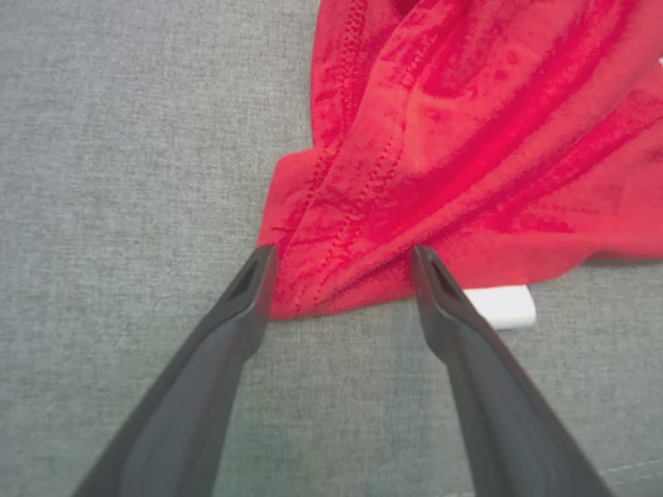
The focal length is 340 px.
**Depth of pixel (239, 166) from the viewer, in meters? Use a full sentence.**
The camera's distance to pixel (239, 166) comes out to 0.108 m.

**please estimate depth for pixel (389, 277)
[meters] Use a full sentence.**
The depth of pixel (389, 277) is 0.105 m.

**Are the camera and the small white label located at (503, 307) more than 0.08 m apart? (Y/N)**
Y.

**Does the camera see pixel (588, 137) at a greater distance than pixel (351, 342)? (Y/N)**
Y.

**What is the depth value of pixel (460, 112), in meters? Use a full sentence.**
The camera's distance to pixel (460, 112) comes out to 0.115 m.

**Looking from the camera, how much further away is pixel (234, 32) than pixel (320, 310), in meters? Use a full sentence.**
The distance from the camera to pixel (234, 32) exceeds that to pixel (320, 310) by 0.025 m.

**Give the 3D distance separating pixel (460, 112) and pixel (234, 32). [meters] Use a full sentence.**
As the crow flies, pixel (460, 112) to pixel (234, 32) is 0.090 m.

